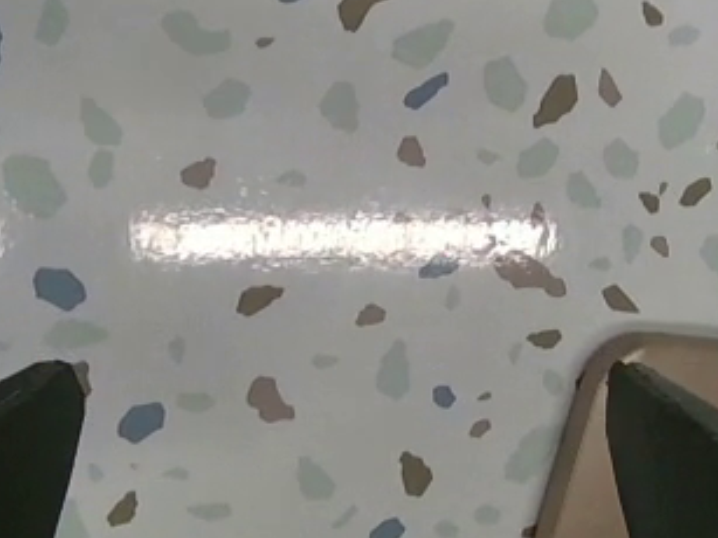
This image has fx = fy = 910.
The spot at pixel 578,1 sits 29 centimeters from the camera.
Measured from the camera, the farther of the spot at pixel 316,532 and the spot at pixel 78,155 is the spot at pixel 316,532.
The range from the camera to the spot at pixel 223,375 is 30 centimeters.
